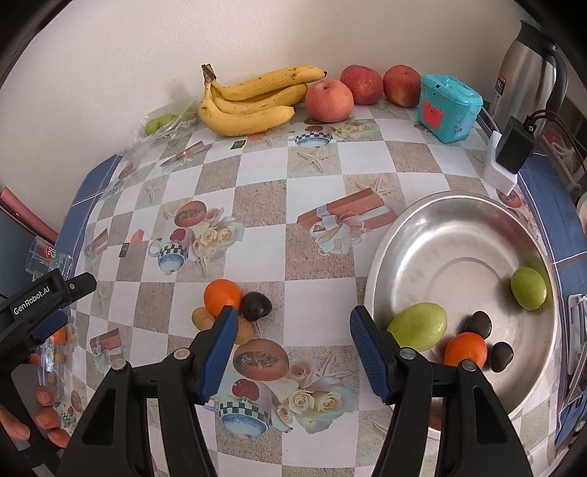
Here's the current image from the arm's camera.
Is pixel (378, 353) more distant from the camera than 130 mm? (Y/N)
N

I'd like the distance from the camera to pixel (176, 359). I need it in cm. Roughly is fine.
around 7 cm

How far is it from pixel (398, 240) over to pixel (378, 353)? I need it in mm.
around 127 mm

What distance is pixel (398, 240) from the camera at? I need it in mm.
around 178 mm

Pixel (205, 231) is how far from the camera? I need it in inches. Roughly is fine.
around 10 in

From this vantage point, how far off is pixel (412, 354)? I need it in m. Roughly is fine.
around 0.07 m

